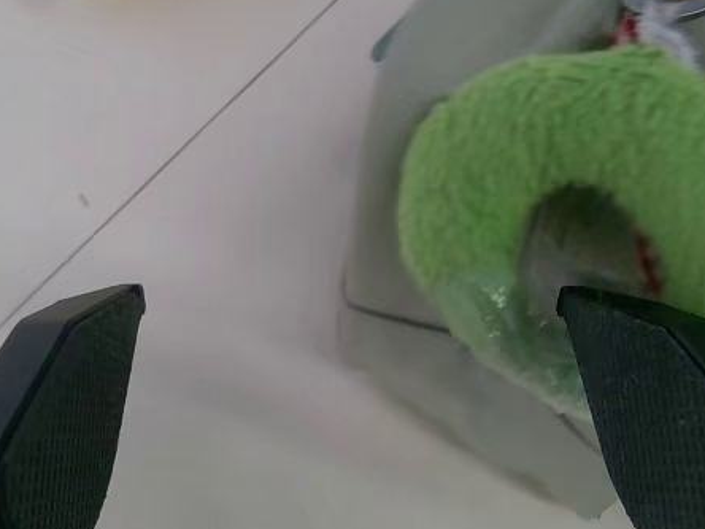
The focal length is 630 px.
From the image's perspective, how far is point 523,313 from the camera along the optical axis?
0.108 meters

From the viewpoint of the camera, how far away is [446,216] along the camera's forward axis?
0.345ft

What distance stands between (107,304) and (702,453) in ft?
0.245

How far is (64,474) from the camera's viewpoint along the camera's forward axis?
2.67 inches

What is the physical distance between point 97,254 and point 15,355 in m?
0.241

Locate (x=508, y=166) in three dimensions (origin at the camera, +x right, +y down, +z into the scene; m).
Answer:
(0.024, -0.015, 0.099)

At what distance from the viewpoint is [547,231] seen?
0.345 feet

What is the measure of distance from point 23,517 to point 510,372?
80mm

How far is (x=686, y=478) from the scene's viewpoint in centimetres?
7.3

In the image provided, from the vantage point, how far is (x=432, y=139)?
103mm

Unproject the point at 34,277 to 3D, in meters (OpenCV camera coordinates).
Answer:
(-0.154, 0.006, 0.292)

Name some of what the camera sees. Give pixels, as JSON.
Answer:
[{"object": "fuzzy ring", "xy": [613, 181]}]

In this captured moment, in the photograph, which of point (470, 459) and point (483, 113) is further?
point (470, 459)

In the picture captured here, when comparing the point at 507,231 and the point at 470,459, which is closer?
the point at 507,231

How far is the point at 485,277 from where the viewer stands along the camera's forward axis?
106mm

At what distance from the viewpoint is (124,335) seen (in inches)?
3.61

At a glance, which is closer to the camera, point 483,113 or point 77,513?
point 77,513

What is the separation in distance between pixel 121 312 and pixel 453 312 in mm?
56
